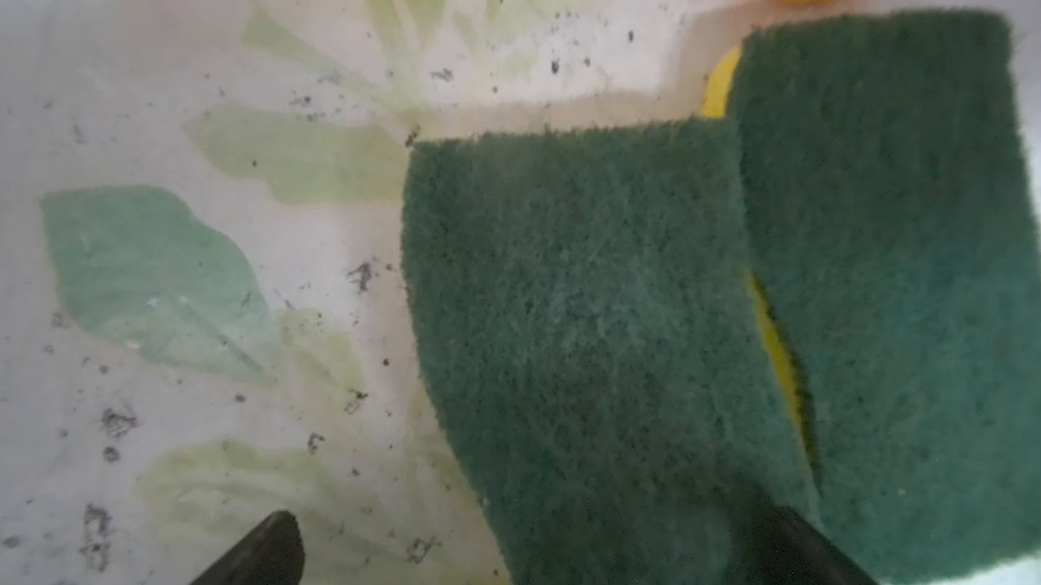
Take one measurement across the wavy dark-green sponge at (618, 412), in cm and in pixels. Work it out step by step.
Actual size ≈ 6.3 cm
Edges: (453, 448), (773, 379)
Size in pixels = sqrt((773 - 453)^2 + (448 - 379)^2) = 327 px
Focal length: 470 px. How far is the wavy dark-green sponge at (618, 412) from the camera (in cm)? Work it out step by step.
Depth = focal length * actual size / size in pixels = 470 * 6.3 / 327 = 9.1 cm
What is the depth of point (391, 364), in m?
0.105
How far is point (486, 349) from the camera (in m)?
0.086
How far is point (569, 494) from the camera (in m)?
0.087
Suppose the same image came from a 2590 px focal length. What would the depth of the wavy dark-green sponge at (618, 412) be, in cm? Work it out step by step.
Depth = focal length * actual size / size in pixels = 2590 * 6.3 / 327 = 49.9 cm
